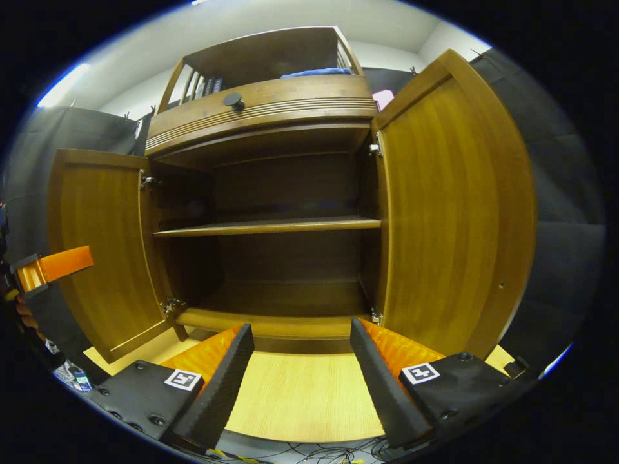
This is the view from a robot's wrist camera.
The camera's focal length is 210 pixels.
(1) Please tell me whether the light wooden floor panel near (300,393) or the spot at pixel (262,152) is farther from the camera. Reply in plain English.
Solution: Of the light wooden floor panel near (300,393) and the spot at pixel (262,152), the one with the larger depth is the spot at pixel (262,152).
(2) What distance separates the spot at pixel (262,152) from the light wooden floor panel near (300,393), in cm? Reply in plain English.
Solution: The direct distance between the spot at pixel (262,152) and the light wooden floor panel near (300,393) works out to 72.3 cm.
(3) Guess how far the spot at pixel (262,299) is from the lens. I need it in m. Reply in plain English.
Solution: The estimated depth of the spot at pixel (262,299) from the camera is 0.622 m.
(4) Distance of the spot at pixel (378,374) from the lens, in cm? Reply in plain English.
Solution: The spot at pixel (378,374) appears at a camera distance of 7.3 cm.
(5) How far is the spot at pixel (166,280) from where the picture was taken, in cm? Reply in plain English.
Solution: The z-distance from the camera to the spot at pixel (166,280) is 47.0 cm.
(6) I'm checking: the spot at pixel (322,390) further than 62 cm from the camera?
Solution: No
